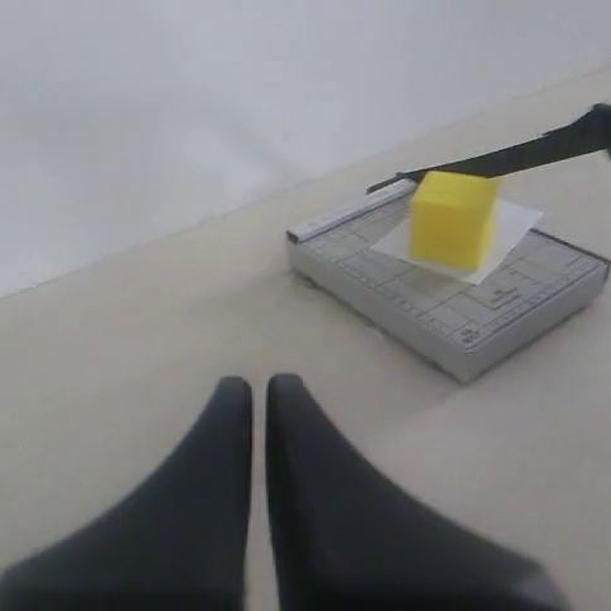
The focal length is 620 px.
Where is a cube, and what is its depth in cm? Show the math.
Location: (453, 209)
Opposite edges: (446, 264), (458, 174)
Size in the image = √((458 − 446)² + (264 − 174)²) = 91 px
True size ≈ 8.5 cm
Distance = focal length × true size ÷ size in the image = 620 × 8.5 ÷ 91 = 57.9 cm
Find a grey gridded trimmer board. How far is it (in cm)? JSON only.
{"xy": [461, 325], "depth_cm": 49.6}
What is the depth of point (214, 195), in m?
0.740
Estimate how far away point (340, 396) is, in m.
0.498
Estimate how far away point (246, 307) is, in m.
0.612
